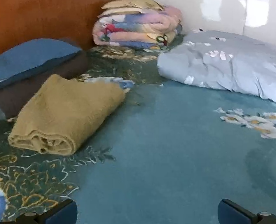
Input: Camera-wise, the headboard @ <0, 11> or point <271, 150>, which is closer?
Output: Point <271, 150>
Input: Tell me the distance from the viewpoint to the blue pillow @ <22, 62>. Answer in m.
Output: Roughly 0.591 m
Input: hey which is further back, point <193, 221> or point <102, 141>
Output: Point <102, 141>
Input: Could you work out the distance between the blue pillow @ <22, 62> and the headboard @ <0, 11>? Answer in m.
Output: Roughly 0.264 m
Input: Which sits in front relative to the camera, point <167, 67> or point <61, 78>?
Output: Point <61, 78>
